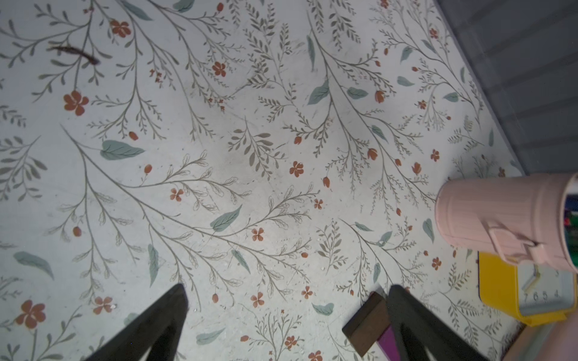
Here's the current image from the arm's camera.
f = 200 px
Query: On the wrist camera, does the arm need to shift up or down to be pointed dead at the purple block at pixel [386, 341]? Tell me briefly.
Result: Down, toward the purple block at pixel [386, 341].
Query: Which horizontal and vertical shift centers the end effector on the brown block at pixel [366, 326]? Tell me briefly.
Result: Go 8.8 centimeters to the right and 15.2 centimeters down.
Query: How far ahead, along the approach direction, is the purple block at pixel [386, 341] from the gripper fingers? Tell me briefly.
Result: It's 6.8 centimeters.
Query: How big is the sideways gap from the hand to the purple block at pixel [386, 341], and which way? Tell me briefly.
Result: Something like 11.4 centimeters to the right.
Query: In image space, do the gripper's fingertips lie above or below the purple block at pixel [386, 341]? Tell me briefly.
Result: In the image, the gripper's fingertips are above the purple block at pixel [386, 341].
